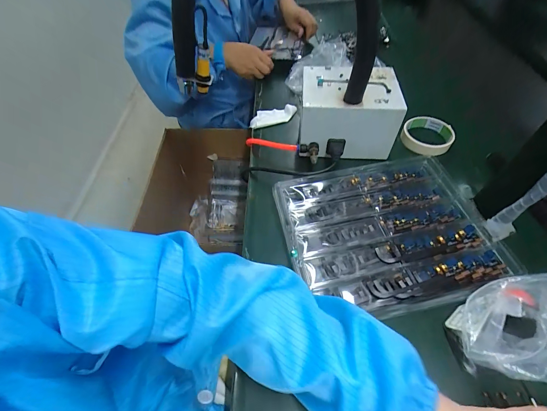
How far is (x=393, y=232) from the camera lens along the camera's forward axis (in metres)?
0.381

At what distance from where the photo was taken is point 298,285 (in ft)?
0.873

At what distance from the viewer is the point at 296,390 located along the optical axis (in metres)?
0.233

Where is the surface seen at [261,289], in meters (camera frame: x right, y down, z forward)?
(-0.011, 0.078, 0.252)

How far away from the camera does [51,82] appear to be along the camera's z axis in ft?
2.857

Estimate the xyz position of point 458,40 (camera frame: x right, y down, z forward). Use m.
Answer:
(0.482, -0.430, 0.712)

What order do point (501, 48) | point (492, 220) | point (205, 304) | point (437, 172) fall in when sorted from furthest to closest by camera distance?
point (501, 48)
point (437, 172)
point (492, 220)
point (205, 304)

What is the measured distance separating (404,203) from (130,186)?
109.0 centimetres

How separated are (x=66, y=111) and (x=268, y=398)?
1.051 metres

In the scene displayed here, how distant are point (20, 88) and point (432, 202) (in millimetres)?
1233

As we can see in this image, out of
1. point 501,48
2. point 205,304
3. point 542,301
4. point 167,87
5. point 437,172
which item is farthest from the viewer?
point 501,48

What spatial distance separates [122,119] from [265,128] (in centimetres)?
58.3

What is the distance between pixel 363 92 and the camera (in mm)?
401

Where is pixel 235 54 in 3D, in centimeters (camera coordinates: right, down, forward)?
(-8.3, -32.7, 59.1)

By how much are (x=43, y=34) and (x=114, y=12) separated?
355mm

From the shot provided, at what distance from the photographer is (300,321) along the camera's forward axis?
0.244 metres

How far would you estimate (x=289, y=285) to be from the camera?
0.266 m

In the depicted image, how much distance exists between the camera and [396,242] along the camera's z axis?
371 millimetres

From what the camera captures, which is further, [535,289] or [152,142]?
[152,142]

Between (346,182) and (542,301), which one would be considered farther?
(346,182)

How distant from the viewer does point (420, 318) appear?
0.331 meters

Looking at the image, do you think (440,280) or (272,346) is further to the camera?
(440,280)

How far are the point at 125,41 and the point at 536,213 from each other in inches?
34.91
